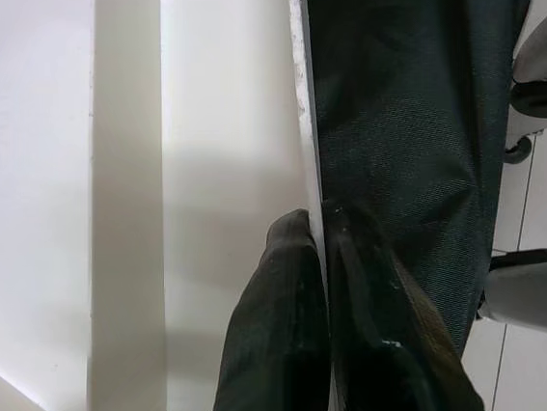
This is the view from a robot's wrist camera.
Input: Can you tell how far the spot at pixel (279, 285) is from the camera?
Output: 6.7 centimeters
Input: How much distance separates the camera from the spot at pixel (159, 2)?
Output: 18.3 centimeters
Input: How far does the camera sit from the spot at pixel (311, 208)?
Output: 8.5 centimeters
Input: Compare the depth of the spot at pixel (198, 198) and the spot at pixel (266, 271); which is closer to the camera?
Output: The spot at pixel (266, 271)
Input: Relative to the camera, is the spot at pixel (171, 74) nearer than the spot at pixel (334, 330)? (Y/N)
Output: N
